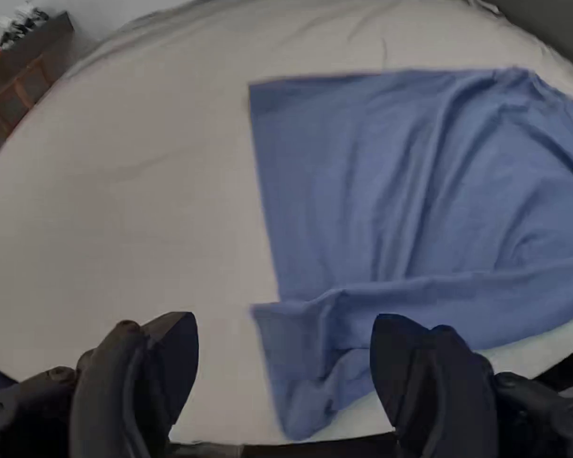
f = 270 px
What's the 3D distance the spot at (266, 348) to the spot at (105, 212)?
10.1 in

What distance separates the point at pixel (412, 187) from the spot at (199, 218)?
8.9 in

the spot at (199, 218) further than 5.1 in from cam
Yes

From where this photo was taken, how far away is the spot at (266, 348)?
7.9 in

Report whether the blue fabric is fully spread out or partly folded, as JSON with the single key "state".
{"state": "partly folded"}

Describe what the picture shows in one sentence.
A piece of blue fabric, partly folded over, lies on a pale cloth-covered surface, with two dark gripper parts at the bottom edge of the view.

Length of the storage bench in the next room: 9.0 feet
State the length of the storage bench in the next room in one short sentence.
The storage bench in the next room is 9.0 feet long.

